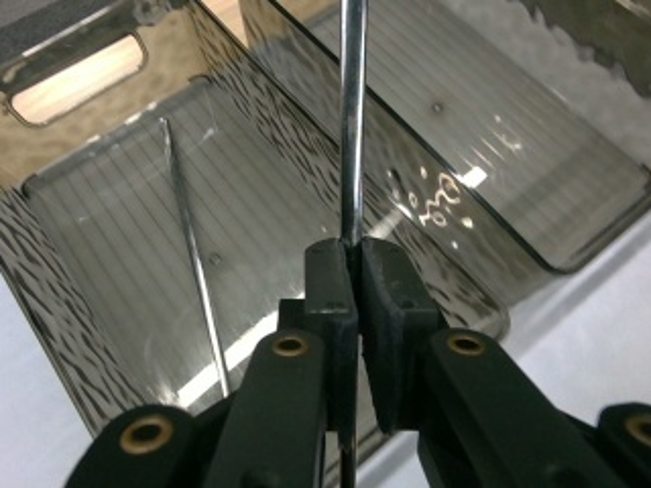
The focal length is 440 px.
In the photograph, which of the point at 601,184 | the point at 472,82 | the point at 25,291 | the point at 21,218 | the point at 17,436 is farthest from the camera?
the point at 472,82

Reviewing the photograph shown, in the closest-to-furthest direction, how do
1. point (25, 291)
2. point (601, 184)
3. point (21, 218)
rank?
1. point (25, 291)
2. point (21, 218)
3. point (601, 184)

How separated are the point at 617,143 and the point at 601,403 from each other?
169mm

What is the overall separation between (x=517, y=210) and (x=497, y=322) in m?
0.123

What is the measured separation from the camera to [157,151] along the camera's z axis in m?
0.292

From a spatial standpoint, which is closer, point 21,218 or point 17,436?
point 17,436

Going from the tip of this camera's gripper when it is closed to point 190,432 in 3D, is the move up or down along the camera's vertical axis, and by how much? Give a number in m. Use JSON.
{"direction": "down", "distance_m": 0.018}

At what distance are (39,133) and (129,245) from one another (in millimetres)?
92

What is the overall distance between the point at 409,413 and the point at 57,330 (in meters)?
0.174

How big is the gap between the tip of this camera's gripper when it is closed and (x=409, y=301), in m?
0.037

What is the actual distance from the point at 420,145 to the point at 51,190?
0.772 feet

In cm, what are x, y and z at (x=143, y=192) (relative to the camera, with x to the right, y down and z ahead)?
(-11.8, -3.4, 28.0)

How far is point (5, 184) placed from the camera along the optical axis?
26.4 cm

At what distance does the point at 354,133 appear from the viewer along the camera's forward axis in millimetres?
85

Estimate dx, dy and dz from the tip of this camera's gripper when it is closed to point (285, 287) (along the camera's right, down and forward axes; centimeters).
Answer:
(-3.1, 1.9, 14.3)

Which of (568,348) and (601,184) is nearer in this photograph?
(568,348)

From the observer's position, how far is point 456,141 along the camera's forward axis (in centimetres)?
29.7

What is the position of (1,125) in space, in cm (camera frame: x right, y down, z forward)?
(-18.7, -6.9, 24.6)

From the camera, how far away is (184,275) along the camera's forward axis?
0.258m

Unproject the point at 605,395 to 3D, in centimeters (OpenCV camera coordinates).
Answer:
(14.9, 8.1, 23.7)

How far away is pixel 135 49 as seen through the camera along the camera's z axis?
0.279 meters

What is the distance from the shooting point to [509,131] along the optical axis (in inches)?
11.82

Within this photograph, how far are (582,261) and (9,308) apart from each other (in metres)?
0.302

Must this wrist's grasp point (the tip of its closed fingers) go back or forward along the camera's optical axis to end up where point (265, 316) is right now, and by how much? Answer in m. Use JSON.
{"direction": "forward", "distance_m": 0.136}

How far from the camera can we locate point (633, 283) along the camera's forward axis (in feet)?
0.858

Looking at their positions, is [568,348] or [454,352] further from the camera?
[568,348]

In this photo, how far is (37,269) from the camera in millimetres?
216
